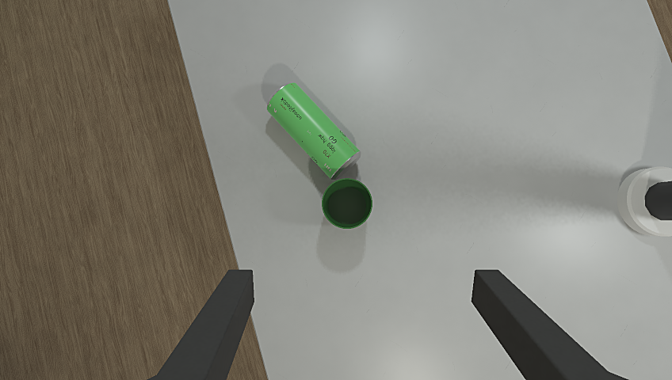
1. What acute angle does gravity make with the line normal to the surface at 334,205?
0°.
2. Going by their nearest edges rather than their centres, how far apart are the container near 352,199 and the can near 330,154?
8 mm.
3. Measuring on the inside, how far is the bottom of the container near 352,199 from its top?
65 mm.
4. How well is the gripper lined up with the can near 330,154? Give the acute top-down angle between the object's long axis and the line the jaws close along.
47°.
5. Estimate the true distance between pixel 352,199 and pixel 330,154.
77 mm.
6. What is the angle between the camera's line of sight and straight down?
5°.
